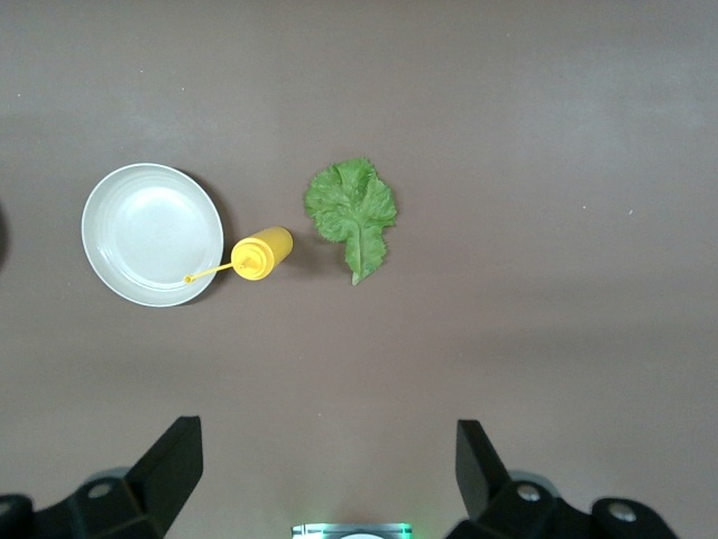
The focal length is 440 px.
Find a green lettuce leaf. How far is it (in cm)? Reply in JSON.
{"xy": [350, 207], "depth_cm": 58.8}
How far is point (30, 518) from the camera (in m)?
0.102
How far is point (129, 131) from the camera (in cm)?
59.3
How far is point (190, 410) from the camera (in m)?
0.673
